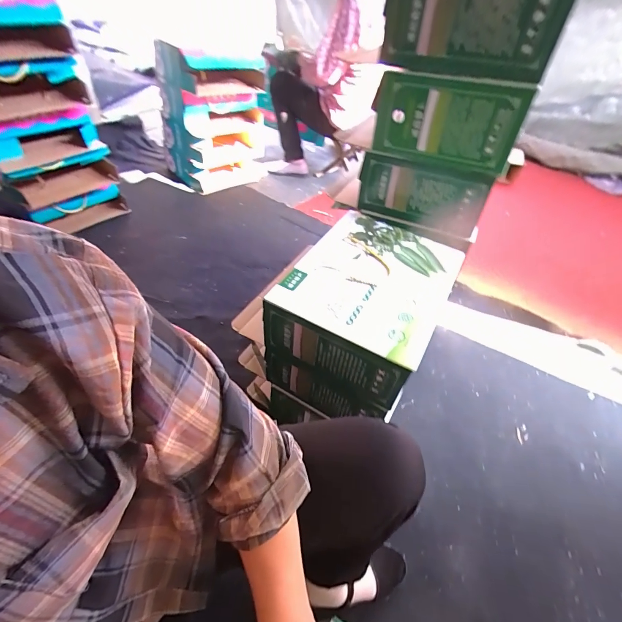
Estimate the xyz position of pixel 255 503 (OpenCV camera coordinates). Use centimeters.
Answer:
(-5.3, 18.6, 31.8)

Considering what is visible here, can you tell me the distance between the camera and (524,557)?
690 millimetres

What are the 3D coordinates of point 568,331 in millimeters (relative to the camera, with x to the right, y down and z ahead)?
(911, 71, 1163)

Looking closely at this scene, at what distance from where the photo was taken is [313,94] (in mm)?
1619

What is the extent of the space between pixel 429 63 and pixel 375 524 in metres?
0.75

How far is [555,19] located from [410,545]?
97.2 centimetres

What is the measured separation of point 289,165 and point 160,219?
29.99 inches

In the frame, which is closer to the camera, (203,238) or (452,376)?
(452,376)

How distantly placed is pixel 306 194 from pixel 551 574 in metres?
1.68

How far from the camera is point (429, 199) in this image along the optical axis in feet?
2.40

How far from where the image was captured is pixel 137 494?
13.63 inches

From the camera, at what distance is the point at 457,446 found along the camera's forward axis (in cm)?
85.3

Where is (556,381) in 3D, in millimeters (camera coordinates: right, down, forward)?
(772, 222, 1035)

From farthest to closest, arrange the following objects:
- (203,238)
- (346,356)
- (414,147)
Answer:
(203,238) → (414,147) → (346,356)

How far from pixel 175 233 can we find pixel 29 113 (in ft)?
1.90

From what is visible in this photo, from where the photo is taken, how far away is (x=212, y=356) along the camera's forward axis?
1.037ft

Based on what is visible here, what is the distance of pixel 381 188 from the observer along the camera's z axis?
769 mm

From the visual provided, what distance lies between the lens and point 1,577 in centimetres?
19.1

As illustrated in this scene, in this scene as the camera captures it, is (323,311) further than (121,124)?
No

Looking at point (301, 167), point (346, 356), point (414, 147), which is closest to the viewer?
point (346, 356)

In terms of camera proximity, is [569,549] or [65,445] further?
[569,549]

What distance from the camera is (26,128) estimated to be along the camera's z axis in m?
1.11

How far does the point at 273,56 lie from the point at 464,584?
2137 millimetres
